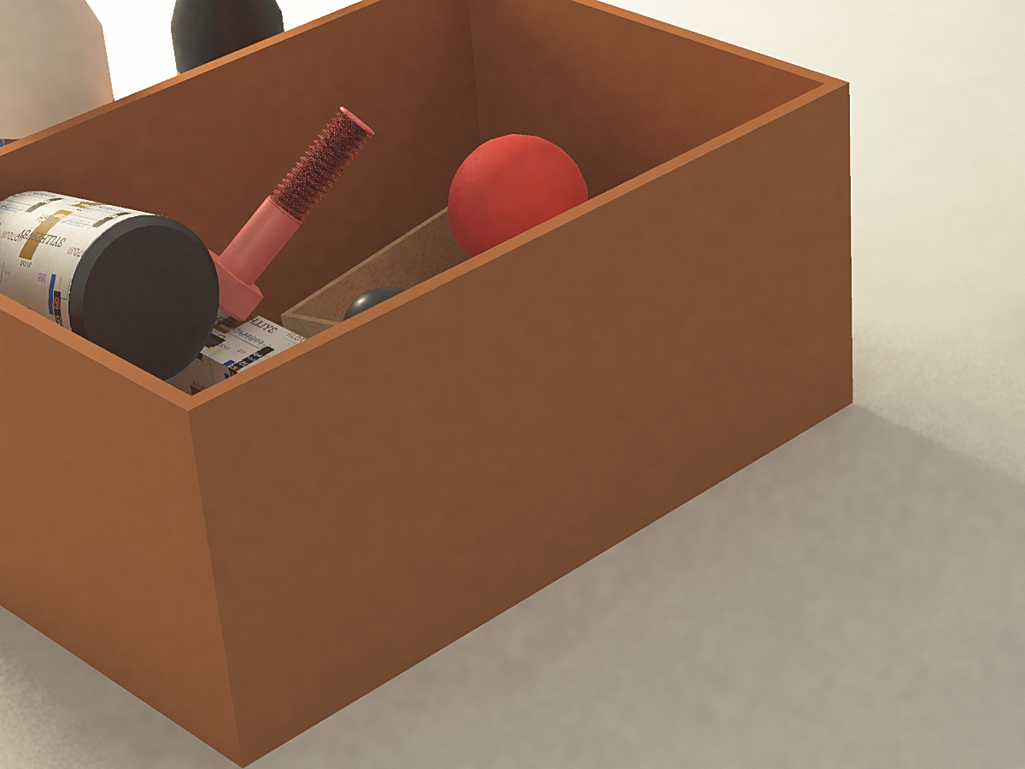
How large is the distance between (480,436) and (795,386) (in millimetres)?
207

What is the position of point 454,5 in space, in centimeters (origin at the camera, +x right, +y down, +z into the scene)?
(-3.0, -19.6, 139.5)

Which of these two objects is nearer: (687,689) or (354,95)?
(687,689)

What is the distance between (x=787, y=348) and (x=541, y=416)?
161 mm

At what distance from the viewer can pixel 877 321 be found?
1383 mm

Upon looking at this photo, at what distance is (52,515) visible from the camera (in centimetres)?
113.9

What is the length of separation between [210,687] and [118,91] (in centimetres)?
70.3

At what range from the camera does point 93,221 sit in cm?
115.5

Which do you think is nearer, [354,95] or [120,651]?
[120,651]

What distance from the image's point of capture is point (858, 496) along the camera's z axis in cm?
124.3

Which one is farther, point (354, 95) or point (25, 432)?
point (354, 95)

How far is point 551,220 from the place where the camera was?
1.132m

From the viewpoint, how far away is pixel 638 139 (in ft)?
4.411

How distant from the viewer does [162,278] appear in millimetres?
1157

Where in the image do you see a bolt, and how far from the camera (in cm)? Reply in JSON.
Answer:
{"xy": [283, 215], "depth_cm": 120.8}

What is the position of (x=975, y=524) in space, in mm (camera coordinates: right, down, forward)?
(209, 63, 1216)

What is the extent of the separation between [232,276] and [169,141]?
11.9cm

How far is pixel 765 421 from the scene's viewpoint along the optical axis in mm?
1271
